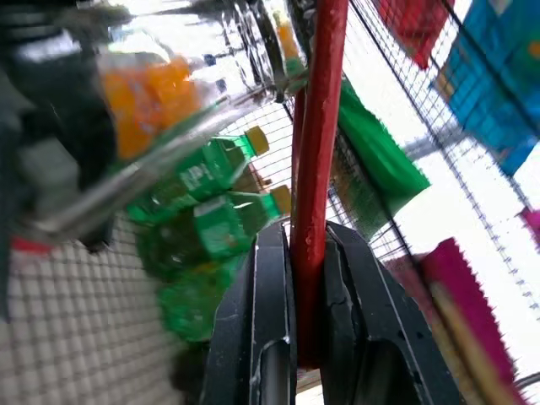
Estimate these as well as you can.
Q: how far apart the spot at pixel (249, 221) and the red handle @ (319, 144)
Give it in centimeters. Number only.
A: 28.4
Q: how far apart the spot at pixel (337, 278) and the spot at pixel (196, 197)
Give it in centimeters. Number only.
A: 30.9
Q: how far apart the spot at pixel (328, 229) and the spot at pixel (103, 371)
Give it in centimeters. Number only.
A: 22.1
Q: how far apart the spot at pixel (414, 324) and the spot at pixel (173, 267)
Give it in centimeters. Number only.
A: 33.4
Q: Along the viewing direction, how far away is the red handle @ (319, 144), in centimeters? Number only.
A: 6.9
